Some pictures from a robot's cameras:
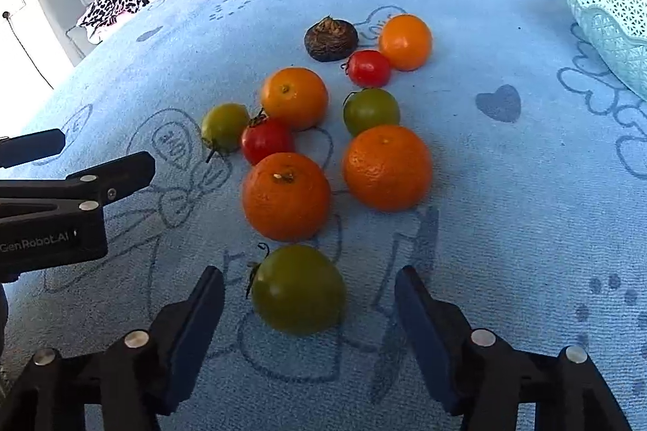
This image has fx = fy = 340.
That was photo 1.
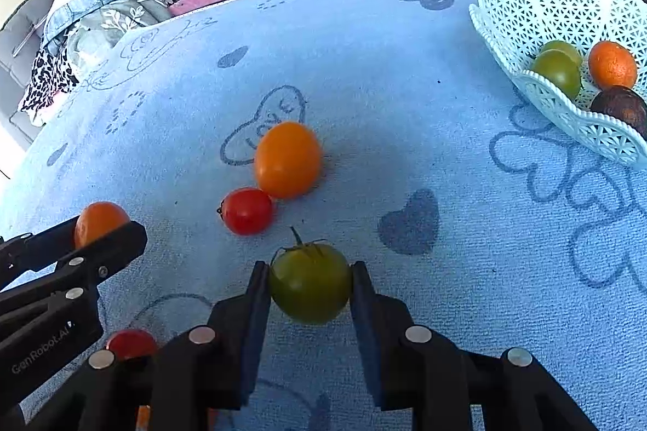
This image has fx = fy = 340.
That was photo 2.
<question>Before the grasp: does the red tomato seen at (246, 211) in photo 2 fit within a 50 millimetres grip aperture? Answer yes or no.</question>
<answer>Yes</answer>
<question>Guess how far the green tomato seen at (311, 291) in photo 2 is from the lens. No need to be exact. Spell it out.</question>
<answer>One hundred six millimetres</answer>
